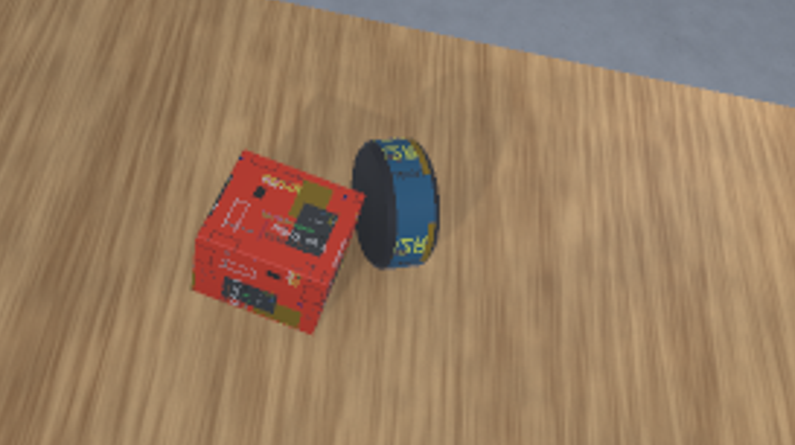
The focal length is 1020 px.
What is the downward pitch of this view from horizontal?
Roughly 52 degrees.
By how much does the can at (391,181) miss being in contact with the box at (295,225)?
Roughly 0.7 cm.
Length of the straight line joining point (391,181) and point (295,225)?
Roughly 6.5 cm.
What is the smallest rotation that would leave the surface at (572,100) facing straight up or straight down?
Roughly 0 degrees.
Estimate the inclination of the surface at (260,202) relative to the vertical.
Roughly 90 degrees.
